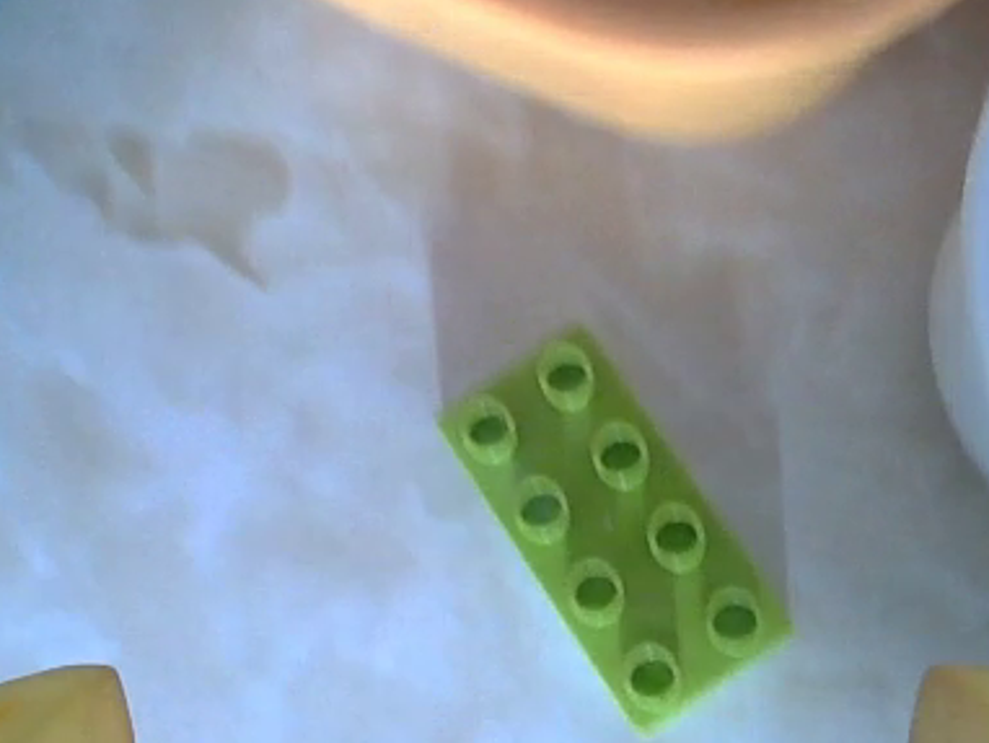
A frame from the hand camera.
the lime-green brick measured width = 0.030m
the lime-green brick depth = 0.172m
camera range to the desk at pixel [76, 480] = 0.195m
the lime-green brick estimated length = 0.062m
